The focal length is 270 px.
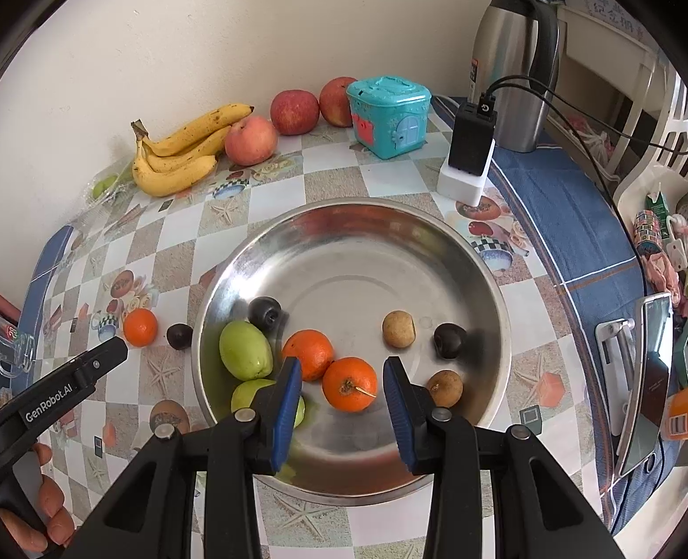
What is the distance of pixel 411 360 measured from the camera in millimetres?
191

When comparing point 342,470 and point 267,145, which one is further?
point 267,145

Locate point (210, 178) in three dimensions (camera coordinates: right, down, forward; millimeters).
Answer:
(-194, -150, 343)

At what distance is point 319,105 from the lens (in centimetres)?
34.2

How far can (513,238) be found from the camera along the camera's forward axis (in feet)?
0.76

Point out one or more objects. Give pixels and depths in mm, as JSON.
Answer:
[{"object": "metal bowl", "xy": [487, 274], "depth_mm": 182}]

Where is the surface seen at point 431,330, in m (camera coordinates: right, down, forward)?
(0.068, 0.039, 0.200)

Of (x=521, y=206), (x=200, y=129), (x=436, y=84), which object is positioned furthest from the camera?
(x=436, y=84)

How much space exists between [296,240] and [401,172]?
0.494ft

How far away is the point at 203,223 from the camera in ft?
0.95

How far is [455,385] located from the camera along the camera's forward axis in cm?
15.7

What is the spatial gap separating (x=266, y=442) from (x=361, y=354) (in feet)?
0.46

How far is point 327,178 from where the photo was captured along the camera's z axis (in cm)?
29.8

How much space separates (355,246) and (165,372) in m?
0.22

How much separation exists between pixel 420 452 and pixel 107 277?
42.9 cm

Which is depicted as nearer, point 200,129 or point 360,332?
point 360,332

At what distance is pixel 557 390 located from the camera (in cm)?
15.7

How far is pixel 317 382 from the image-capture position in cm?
19.2
